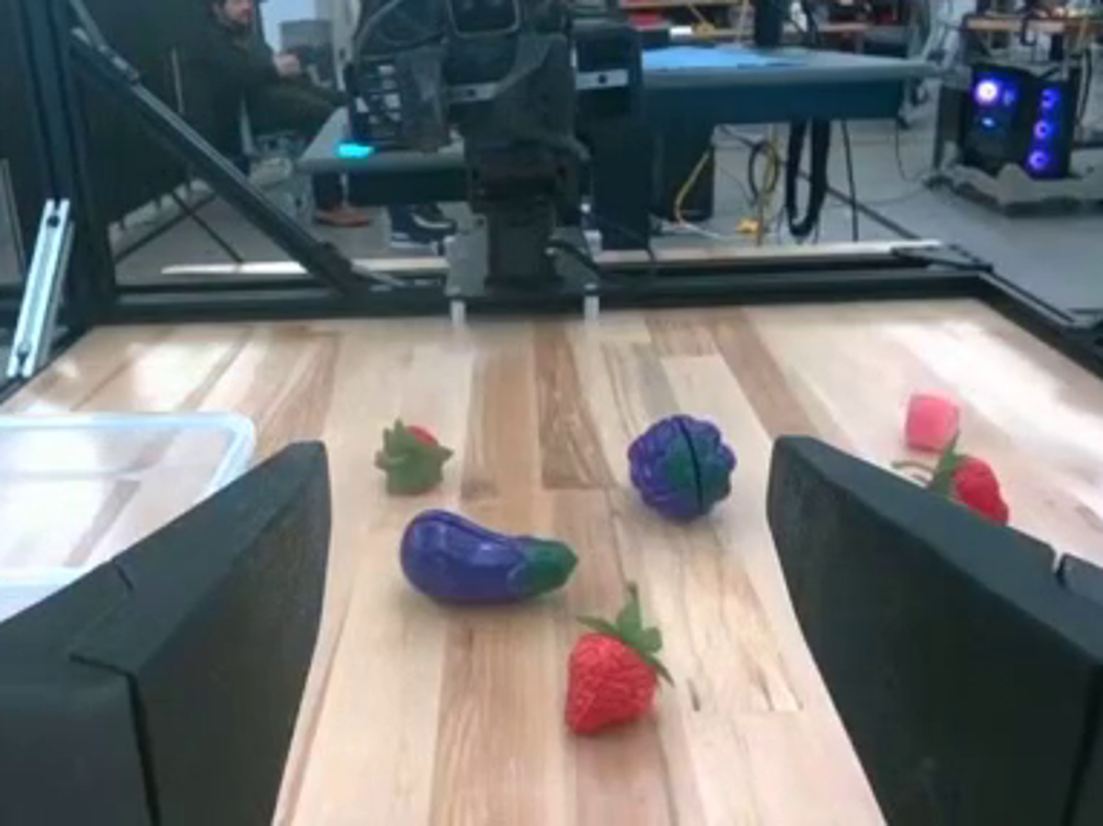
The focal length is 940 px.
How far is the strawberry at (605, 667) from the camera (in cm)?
34.6
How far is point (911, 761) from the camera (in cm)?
8.0
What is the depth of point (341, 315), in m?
0.769
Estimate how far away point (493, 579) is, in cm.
38.5
